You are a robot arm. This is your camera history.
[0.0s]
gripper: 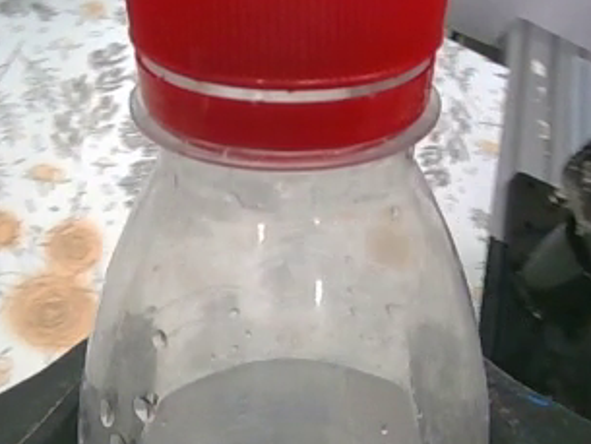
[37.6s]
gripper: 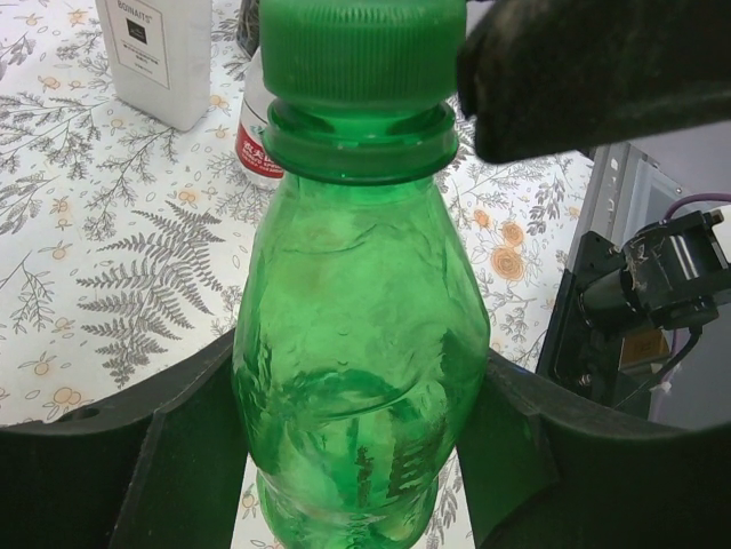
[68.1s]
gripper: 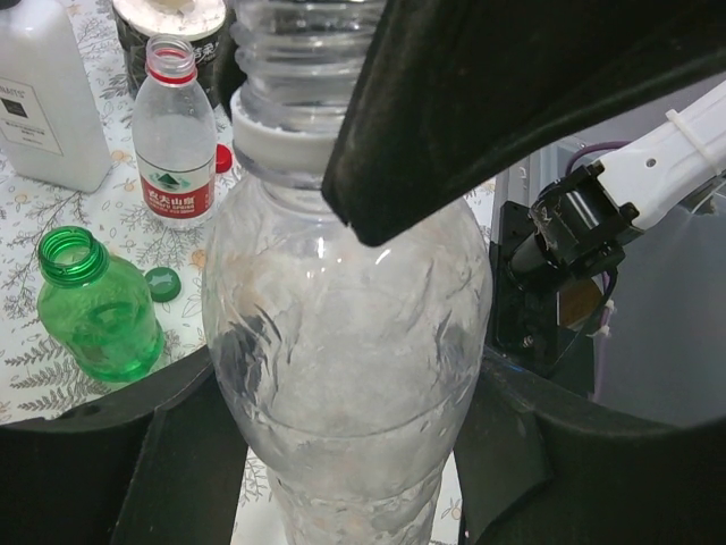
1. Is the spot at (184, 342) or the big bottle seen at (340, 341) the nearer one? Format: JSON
{"value": "big bottle seen at (340, 341)"}
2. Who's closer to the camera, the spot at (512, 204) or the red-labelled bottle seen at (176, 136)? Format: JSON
{"value": "red-labelled bottle seen at (176, 136)"}
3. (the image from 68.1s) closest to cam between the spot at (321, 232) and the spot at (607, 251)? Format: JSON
{"value": "spot at (321, 232)"}
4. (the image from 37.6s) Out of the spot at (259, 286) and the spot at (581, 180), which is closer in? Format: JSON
{"value": "spot at (259, 286)"}
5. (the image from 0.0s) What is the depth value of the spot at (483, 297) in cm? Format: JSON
{"value_cm": 49}
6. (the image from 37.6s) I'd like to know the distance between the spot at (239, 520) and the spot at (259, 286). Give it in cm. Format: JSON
{"value_cm": 28}
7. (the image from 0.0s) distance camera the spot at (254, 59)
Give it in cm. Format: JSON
{"value_cm": 7}
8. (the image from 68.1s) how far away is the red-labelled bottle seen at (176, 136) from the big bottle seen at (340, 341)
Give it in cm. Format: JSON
{"value_cm": 31}
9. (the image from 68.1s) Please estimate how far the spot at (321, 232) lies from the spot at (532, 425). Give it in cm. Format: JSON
{"value_cm": 5}
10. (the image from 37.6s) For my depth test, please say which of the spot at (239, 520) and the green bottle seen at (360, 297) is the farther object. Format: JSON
{"value": "spot at (239, 520)"}
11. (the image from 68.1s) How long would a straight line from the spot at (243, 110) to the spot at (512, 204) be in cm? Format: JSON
{"value_cm": 52}
